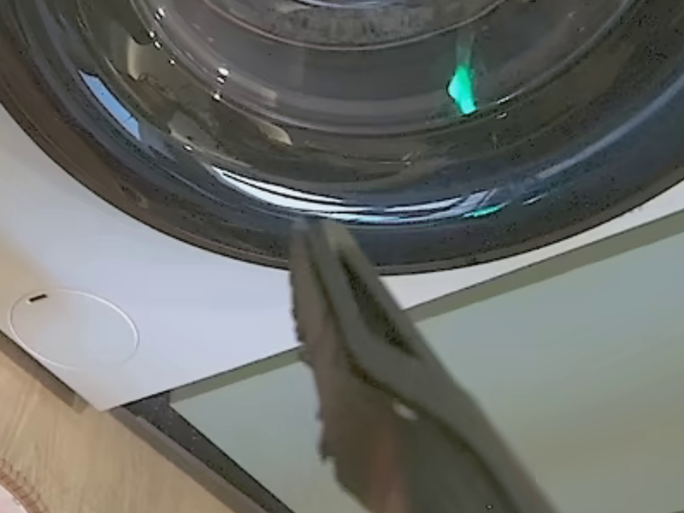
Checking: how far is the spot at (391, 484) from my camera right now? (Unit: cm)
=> The spot at (391, 484) appears at a camera distance of 8.1 centimeters.
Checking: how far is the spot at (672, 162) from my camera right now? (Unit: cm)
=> The spot at (672, 162) appears at a camera distance of 53.5 centimeters.
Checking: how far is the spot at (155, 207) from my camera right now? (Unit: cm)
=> The spot at (155, 207) appears at a camera distance of 53.9 centimeters.
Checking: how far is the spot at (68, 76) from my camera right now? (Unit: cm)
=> The spot at (68, 76) appears at a camera distance of 47.1 centimeters.
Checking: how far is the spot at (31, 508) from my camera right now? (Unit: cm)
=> The spot at (31, 508) appears at a camera distance of 50.9 centimeters.
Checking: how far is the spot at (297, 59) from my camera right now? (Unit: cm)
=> The spot at (297, 59) appears at a camera distance of 52.0 centimeters.
